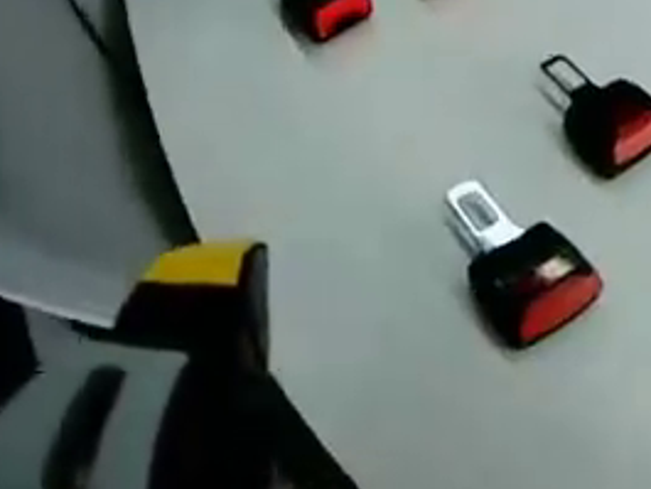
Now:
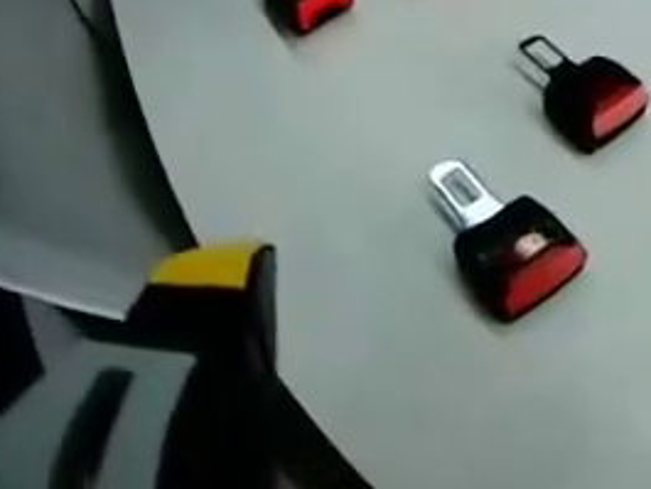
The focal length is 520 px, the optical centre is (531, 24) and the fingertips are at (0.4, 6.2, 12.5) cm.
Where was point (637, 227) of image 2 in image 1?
out of view
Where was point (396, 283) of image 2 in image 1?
[408, 305]
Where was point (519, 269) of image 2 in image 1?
[534, 296]
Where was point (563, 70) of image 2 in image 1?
[585, 92]
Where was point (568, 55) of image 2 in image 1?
[590, 77]
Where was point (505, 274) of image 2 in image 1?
[520, 301]
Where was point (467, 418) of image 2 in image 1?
[477, 441]
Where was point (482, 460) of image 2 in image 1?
[490, 481]
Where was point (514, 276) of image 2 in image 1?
[529, 303]
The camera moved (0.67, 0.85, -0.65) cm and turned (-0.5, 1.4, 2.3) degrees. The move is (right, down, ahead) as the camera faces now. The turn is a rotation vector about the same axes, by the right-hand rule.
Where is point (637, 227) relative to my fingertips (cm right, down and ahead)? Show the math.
In image 1: out of view, so can't triangulate
Depth ≈ 26.0 cm
Right of the camera ≈ 5.7 cm
Down from the camera ≈ 10.9 cm
From the fingertips = (right, down, depth) − fingertips = (5.7, 10.9, 26.0) − (0.4, 6.2, 12.5) = (5.3, 4.7, 13.5) cm
Between the fingers? no
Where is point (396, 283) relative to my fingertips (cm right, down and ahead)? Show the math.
In image 1: (408, 305)
Lens distortion: too large to triangulate
Depth ≈ 22.4 cm
Right of the camera ≈ -6.5 cm
Down from the camera ≈ 12.6 cm
From the fingertips = (right, down, depth) − fingertips = (-6.5, 12.6, 22.4) − (0.4, 6.2, 12.5) = (-6.9, 6.4, 9.9) cm
Between the fingers? no
